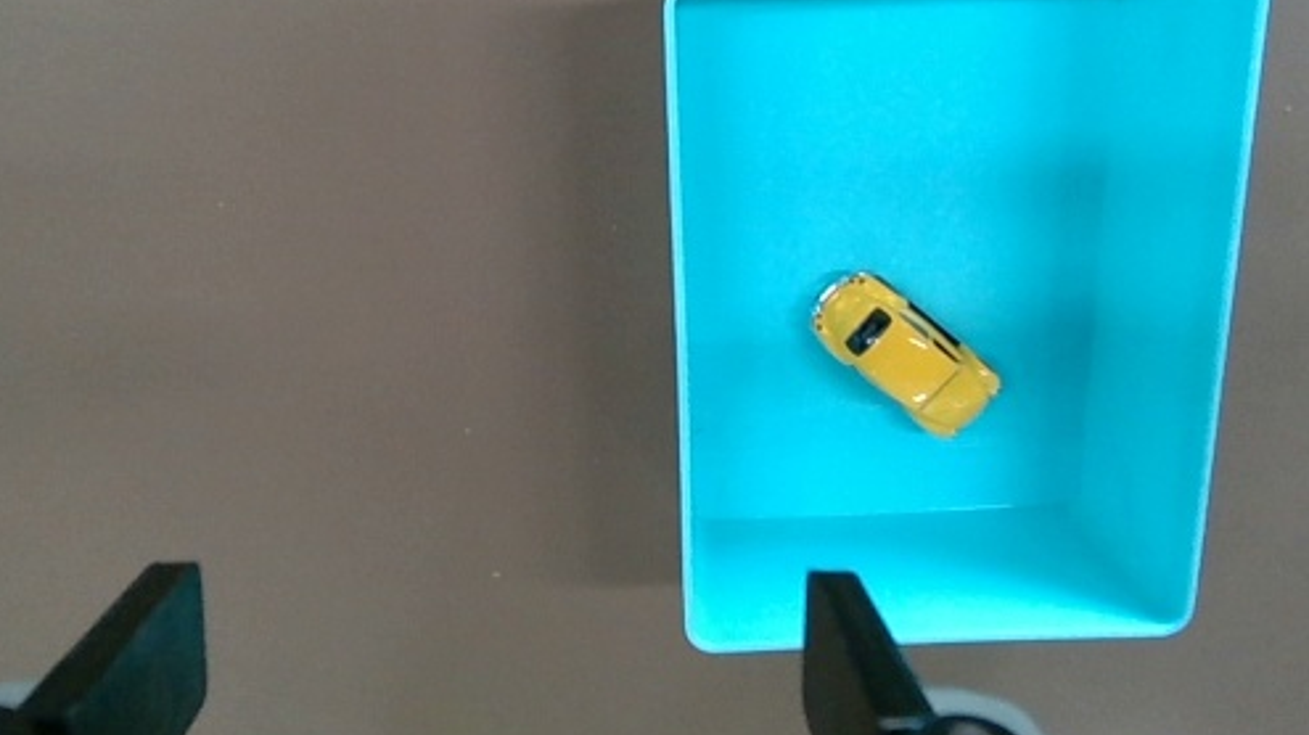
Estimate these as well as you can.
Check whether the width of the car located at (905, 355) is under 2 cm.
No
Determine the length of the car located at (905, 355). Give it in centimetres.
10.1 cm
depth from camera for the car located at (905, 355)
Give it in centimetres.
51.5 cm
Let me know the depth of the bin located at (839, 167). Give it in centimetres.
52.9 cm
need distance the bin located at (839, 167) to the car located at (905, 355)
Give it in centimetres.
10.1 cm
